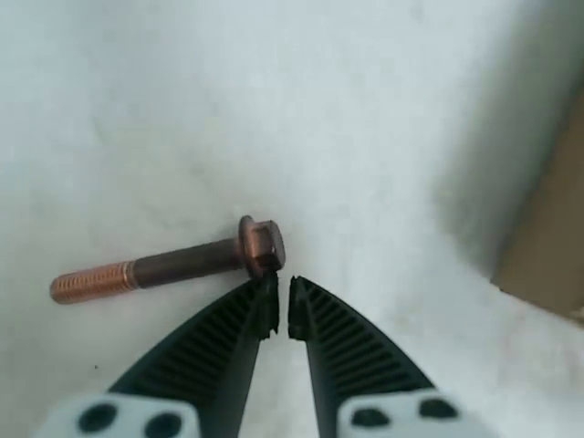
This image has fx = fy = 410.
How far away does point (310, 255) sit from the point where this was shot?
1. 0.14 metres
2. 0.07 metres
1. 0.14 metres
How far away does the copper bolt located at (173, 261) sit from the point where this was shot?
1. 0.44 metres
2. 0.13 metres
3. 0.24 metres
4. 0.07 metres
2. 0.13 metres
How far away does point (53, 248) sit from the point where this was shot?
1. 0.14 metres
2. 0.10 metres
3. 0.20 metres
1. 0.14 metres
